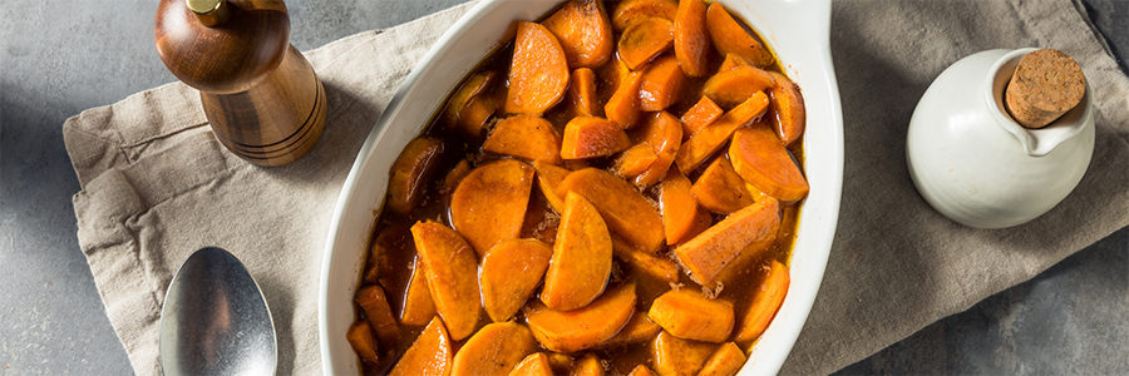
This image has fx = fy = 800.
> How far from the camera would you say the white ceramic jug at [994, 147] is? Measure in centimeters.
Approx. 36.1 cm
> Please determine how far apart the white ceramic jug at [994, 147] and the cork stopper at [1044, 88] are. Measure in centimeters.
Approx. 3.7 cm
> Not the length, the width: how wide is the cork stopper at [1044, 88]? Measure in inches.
Approx. 1.4 in
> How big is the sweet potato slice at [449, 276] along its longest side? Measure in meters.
Approx. 0.052 m
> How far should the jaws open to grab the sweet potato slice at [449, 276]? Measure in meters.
Approx. 0.023 m
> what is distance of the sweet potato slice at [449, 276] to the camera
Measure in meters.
Approx. 0.351 m
